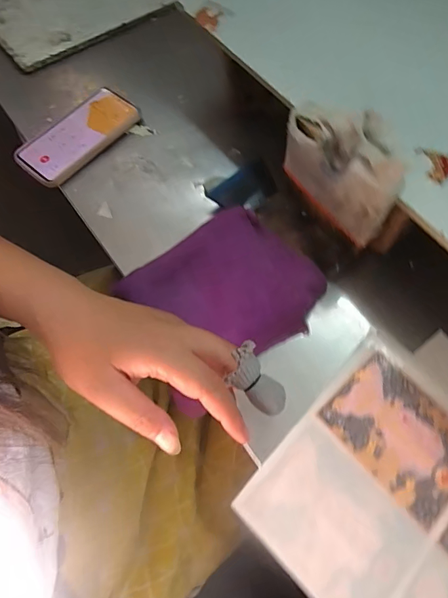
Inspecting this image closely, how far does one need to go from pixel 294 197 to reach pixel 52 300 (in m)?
0.280

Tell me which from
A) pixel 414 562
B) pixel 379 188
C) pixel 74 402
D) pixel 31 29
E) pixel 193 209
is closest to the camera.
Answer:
pixel 379 188

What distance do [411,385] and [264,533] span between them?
194 millimetres

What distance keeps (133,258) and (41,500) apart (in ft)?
0.887

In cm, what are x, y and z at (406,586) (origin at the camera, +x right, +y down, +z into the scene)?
(15.2, 23.5, 34.8)

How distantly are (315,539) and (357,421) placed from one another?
10.6 centimetres

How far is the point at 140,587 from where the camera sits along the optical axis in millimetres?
435

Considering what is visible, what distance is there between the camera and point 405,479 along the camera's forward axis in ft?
1.229

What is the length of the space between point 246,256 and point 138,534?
0.302 meters

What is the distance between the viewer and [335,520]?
36.7 cm

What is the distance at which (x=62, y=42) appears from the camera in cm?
58.2

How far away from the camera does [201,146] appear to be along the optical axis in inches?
20.12

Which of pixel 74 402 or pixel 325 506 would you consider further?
pixel 74 402

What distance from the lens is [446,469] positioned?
37.6 centimetres

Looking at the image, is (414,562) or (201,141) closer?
(414,562)

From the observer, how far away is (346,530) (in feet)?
1.192

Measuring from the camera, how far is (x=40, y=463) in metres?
0.315

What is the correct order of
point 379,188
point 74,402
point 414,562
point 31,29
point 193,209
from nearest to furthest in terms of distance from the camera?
1. point 379,188
2. point 414,562
3. point 74,402
4. point 193,209
5. point 31,29

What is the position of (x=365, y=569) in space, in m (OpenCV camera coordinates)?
(0.119, 0.223, 0.352)

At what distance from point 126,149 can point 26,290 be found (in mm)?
290

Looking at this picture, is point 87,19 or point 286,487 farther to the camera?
point 87,19

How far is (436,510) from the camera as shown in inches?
14.39

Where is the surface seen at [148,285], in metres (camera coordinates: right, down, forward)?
(-0.076, -0.016, 0.424)
